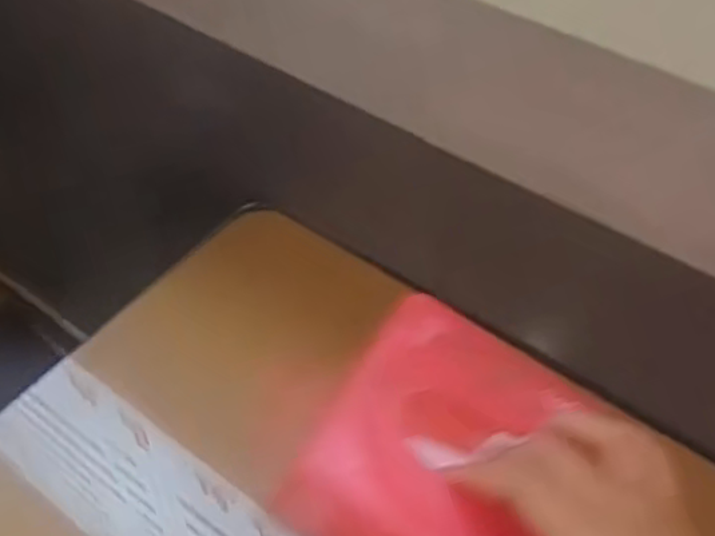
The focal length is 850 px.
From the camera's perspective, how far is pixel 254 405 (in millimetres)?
718

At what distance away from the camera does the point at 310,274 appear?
2.408 ft

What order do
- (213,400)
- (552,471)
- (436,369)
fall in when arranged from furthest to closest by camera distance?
(213,400) → (436,369) → (552,471)

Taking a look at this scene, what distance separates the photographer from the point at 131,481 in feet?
5.224

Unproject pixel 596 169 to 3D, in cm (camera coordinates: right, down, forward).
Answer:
(14.9, -6.1, 54.1)

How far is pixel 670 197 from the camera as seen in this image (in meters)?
0.518

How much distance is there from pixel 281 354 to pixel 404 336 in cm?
34.3

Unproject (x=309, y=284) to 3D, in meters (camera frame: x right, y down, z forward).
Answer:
(-0.042, 0.015, 0.733)

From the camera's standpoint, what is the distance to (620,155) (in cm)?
52.4

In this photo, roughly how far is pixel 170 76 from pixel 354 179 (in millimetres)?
261

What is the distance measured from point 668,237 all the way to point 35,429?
4.323 ft

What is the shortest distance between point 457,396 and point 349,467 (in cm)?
6.0

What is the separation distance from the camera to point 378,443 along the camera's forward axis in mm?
363

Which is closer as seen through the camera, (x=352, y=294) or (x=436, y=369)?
(x=436, y=369)

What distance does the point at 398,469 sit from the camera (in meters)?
0.358

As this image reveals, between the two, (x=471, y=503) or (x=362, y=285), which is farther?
(x=362, y=285)

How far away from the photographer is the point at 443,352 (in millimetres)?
389

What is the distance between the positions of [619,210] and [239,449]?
36.7cm

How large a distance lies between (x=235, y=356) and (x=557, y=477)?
0.431 m

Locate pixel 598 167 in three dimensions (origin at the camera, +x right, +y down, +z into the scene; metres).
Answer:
(0.149, -0.061, 0.540)

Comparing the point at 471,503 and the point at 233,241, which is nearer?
the point at 471,503

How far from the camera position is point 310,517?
15.30 inches

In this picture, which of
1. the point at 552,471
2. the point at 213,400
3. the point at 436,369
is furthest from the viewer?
the point at 213,400
